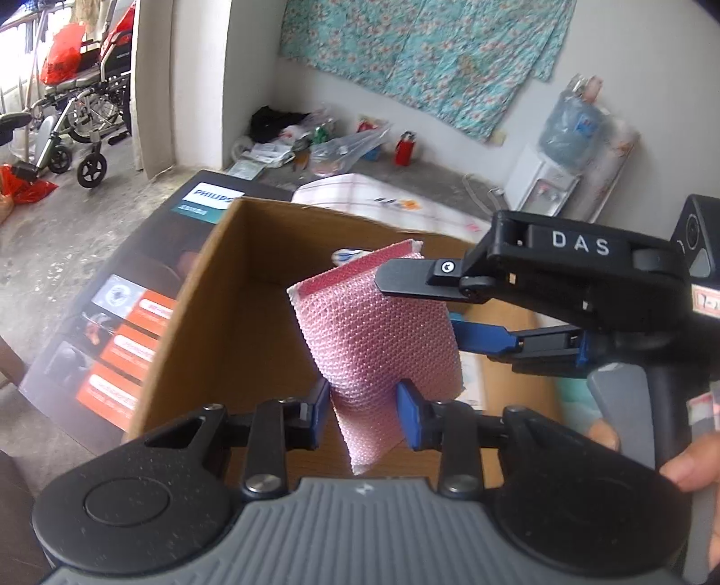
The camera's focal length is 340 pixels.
less depth (the red canister at 405,149 vs the open cardboard box at 212,288): The open cardboard box
distance from camera to the point at 508,141: 1.55m
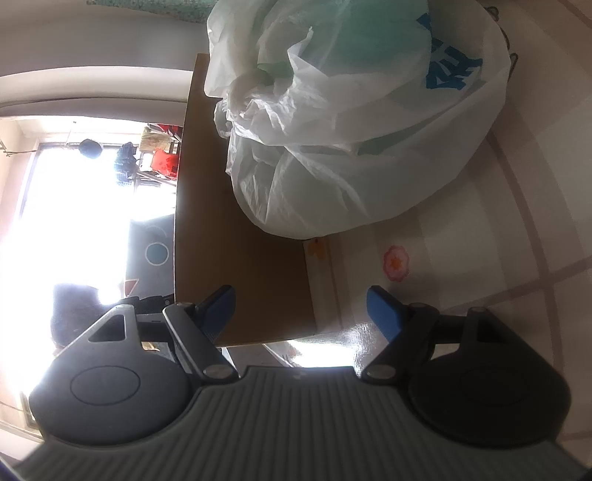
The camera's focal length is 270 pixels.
distance from camera to the checked tablecloth at 500,259: 0.10m
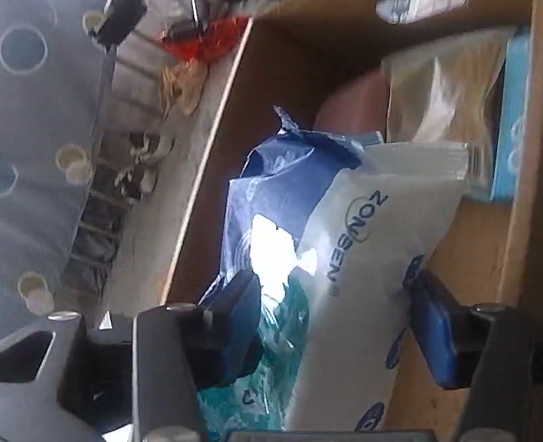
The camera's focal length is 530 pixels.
distance from camera to the white packet at 365,266: 0.12m
